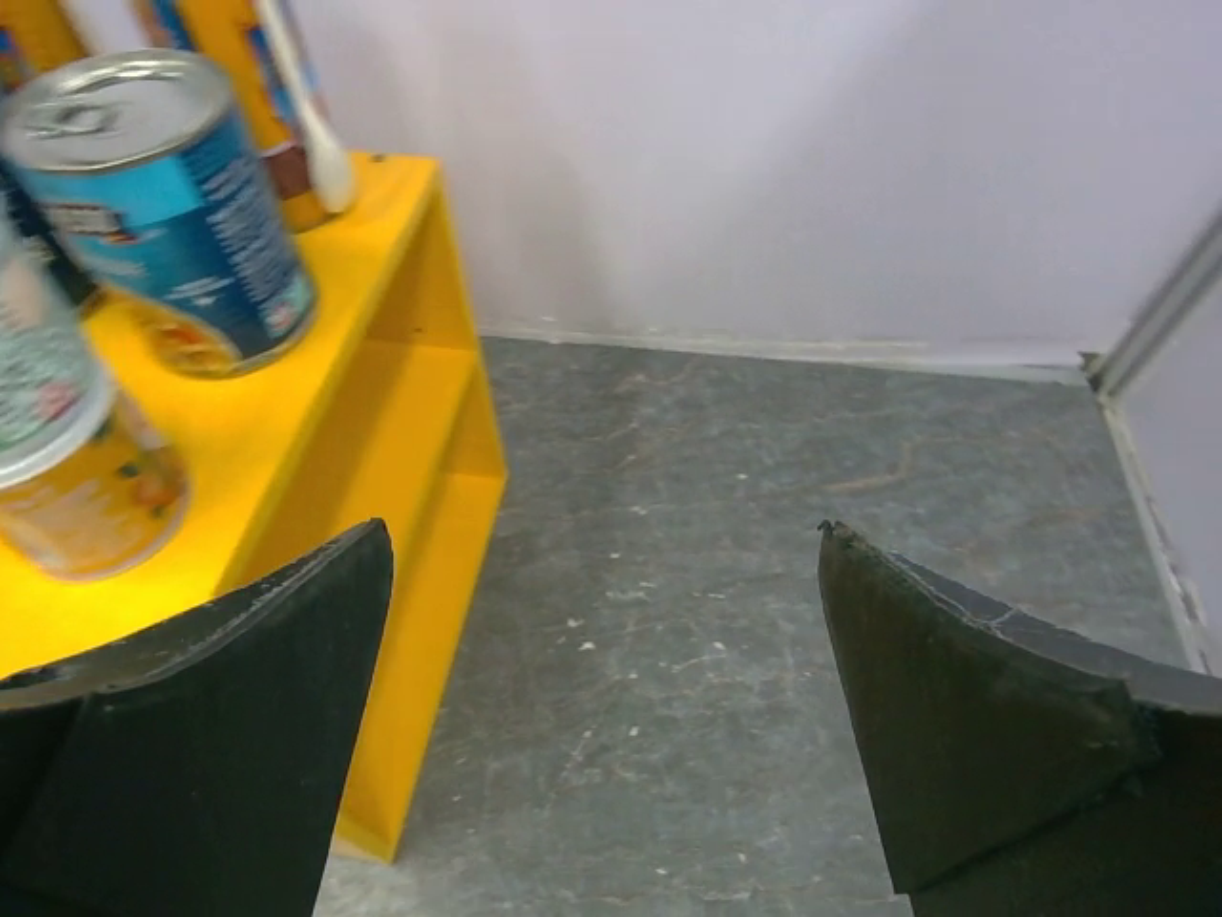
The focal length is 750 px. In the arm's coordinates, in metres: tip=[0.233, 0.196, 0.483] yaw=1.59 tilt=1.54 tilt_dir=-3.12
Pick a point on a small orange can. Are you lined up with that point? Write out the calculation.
Small orange can: pixel (90, 505)
Where the gripper would land if lowered vertically: (627, 886)
Gap right in the image ≈ -0.184 m
Gap up in the image ≈ 0.069 m
Image right, in the arm's axes = (cos(yaw), sin(yaw)) = (cos(1.59), sin(1.59)) = (-0.019, 1.000)
Image up, in the arm's axes = (-sin(yaw), cos(yaw)) = (-1.000, -0.019)
Move = gap right × image right + gap up × image up = -0.184 × (-0.019, 1.000) + 0.069 × (-1.000, -0.019) = (-0.066, -0.185) m
New position = tip + move = (0.233, 0.196) + (-0.066, -0.185) = (0.167, 0.011) m
Length of the move = √((-0.066)² + (-0.185)²) = 0.196 m
Lined up (within 0.02 m)? 0.196 ≥ 0.02, so no
